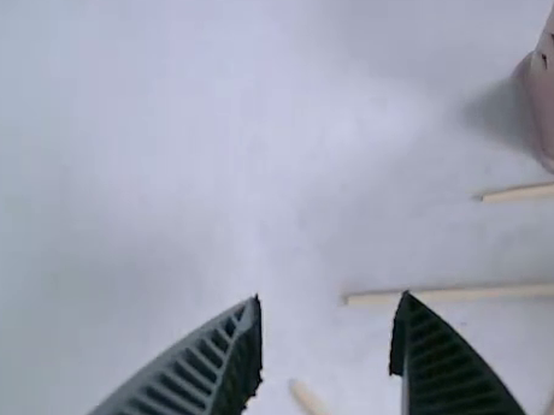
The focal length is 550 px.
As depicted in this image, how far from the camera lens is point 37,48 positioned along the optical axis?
305mm

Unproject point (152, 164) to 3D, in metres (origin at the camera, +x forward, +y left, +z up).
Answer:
(0.277, 0.063, 0.022)

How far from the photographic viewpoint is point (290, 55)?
0.918 feet

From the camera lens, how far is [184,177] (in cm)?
27.2

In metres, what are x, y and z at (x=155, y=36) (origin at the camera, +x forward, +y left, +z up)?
(0.295, 0.065, 0.092)

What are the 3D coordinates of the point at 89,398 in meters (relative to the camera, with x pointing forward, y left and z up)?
(0.254, 0.086, -0.088)

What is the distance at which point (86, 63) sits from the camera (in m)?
0.298

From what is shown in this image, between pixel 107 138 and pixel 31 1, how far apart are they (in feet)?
0.334

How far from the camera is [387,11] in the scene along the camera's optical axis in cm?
27.9

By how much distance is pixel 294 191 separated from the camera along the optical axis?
262 millimetres

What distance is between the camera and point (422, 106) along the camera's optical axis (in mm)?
263

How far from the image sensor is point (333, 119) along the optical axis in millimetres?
268

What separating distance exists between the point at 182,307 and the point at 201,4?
162mm

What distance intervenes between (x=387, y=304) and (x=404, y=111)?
9.3 cm

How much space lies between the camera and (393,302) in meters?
0.244

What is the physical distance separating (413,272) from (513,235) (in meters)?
0.047

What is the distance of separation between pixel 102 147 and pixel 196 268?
8.3 centimetres

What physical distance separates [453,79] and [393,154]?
0.047 m
